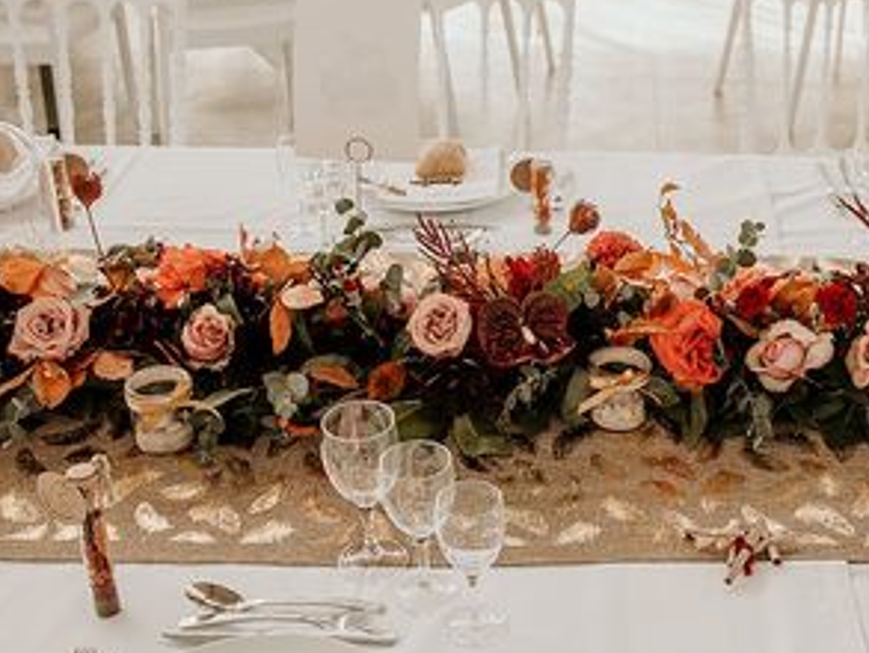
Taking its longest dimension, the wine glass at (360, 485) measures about 16.6 cm.
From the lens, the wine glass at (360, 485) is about 152.8 cm away.
